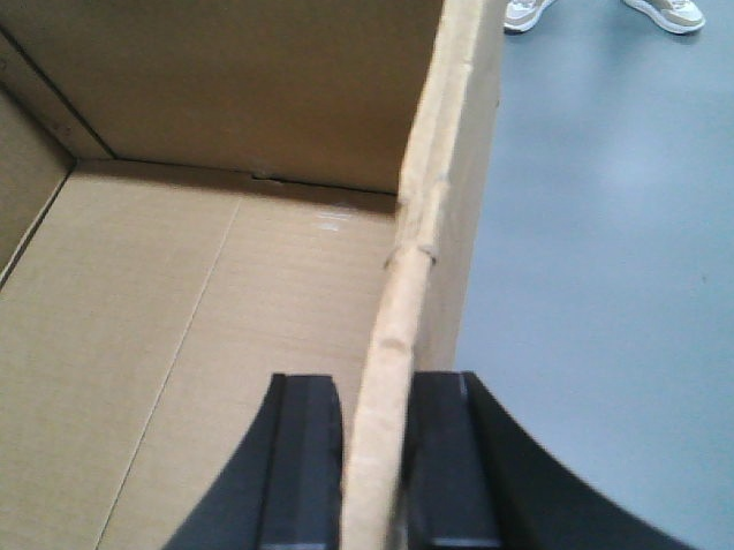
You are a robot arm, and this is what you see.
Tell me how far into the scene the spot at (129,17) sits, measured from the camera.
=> Close to 29.0 cm.
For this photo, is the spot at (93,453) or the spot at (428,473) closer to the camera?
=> the spot at (428,473)
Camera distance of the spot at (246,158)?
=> 35.9 cm or so.
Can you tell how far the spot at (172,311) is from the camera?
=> About 34.0 cm from the camera.
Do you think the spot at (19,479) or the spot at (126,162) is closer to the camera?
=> The closer one is the spot at (19,479).
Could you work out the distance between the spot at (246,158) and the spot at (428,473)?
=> ~30.3 cm
